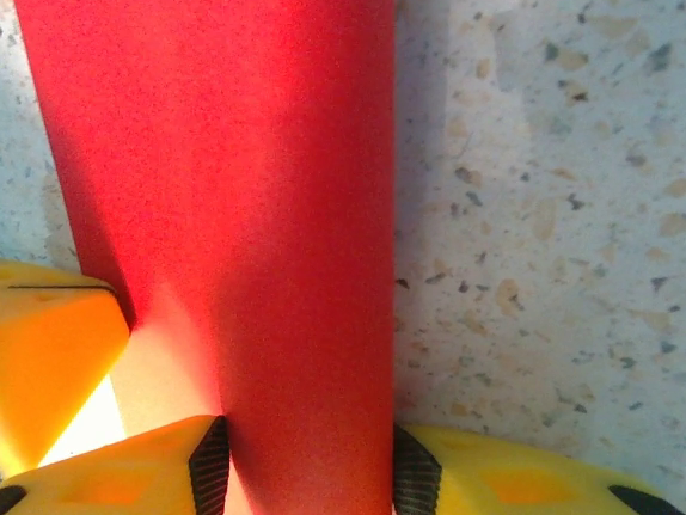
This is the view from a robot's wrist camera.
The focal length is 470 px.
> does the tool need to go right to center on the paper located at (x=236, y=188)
no
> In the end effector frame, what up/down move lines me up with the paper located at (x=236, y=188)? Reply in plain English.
Move 2.1in up.
